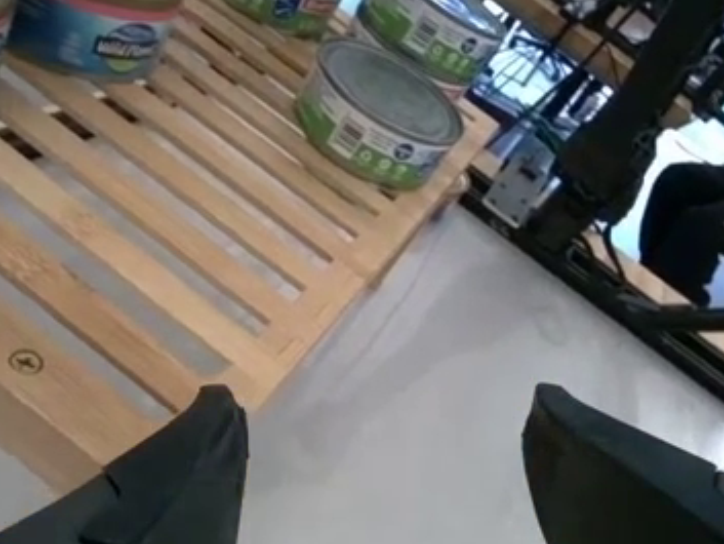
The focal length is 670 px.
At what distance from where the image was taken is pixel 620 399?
24.68 inches

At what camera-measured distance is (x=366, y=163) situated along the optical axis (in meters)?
0.324

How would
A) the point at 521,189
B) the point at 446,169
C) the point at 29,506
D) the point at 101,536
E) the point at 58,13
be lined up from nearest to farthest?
1. the point at 101,536
2. the point at 58,13
3. the point at 29,506
4. the point at 446,169
5. the point at 521,189

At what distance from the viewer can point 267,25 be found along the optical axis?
0.401 metres

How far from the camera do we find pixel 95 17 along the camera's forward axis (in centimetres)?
26.0

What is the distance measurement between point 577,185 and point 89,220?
583 mm

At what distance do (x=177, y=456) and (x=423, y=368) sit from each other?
1.484ft

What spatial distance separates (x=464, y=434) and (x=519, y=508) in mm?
63

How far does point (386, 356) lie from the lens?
511mm

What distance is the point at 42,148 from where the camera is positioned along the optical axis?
0.779 feet

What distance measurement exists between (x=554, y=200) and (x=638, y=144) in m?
0.105

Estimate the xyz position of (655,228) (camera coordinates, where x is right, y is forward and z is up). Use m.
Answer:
(0.947, 2.215, 0.137)

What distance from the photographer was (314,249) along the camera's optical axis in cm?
27.5

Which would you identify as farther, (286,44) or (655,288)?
(655,288)

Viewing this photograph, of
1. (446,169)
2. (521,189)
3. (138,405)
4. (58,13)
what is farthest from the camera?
(521,189)

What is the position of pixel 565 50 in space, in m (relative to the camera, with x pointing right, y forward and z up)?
(0.535, 1.823, 0.586)

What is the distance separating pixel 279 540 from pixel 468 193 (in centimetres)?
48.6

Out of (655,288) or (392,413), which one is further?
(655,288)

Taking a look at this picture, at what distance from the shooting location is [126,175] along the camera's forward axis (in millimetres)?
250

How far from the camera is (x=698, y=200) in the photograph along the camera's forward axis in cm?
218.3

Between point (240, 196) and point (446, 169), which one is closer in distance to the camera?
point (240, 196)

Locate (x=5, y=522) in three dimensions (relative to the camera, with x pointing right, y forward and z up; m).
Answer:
(-0.166, 0.293, -0.117)

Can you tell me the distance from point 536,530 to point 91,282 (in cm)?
36.7
